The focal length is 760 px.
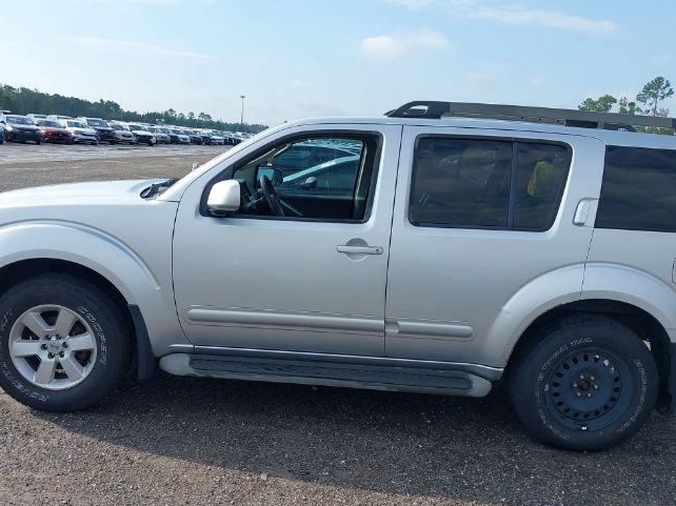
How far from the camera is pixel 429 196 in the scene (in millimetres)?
4414

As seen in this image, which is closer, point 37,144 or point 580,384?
point 580,384

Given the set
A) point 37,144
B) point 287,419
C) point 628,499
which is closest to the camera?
point 628,499

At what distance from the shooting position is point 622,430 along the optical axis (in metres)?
4.40

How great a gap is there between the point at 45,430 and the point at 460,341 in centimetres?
244

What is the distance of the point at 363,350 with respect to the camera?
444cm

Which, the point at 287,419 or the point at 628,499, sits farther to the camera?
the point at 287,419

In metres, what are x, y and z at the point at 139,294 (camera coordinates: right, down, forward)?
(-1.16, 0.24, 4.42)

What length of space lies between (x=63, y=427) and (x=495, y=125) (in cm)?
308

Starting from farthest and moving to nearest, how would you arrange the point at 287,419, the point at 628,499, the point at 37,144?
the point at 37,144 → the point at 287,419 → the point at 628,499

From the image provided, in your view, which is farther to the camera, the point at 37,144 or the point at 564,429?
the point at 37,144

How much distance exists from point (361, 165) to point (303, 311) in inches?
45.3

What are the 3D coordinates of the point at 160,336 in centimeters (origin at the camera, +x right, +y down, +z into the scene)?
(-105, 49, 449)

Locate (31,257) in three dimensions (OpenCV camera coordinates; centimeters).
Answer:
(-181, 2, 444)

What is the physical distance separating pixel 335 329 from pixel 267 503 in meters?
1.11

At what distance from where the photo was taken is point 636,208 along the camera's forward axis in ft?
14.2

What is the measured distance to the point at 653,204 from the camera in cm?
433

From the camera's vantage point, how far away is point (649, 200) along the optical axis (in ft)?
14.2

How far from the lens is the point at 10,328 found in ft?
14.7

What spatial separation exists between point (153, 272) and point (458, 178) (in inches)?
73.4

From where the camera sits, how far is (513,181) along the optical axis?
4420 mm

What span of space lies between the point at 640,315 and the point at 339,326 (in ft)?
5.70

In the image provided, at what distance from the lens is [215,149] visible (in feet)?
216
